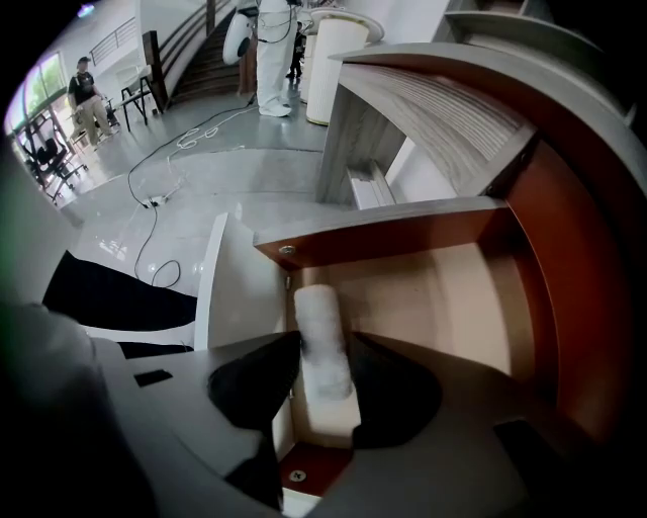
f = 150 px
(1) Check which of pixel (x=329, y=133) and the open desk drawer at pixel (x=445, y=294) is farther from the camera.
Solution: pixel (x=329, y=133)
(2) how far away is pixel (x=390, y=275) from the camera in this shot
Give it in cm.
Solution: 12.6 centimetres
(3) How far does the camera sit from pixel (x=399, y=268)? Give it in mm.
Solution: 126 millimetres
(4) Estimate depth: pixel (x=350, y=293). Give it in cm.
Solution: 13.1 centimetres
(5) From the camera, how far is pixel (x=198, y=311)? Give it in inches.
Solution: 2.5 inches
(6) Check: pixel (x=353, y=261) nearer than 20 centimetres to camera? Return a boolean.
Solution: true
